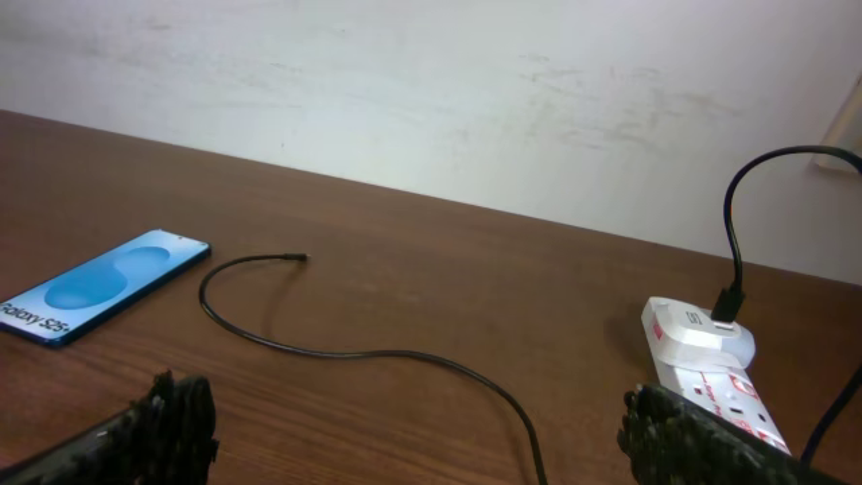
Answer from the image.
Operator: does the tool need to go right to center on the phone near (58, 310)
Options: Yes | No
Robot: No
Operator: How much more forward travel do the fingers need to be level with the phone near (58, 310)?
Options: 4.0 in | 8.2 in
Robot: 8.2 in
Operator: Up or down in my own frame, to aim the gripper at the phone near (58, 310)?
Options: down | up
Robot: down
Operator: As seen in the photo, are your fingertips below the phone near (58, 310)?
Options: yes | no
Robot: yes
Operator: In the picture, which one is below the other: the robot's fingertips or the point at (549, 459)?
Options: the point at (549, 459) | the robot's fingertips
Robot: the point at (549, 459)
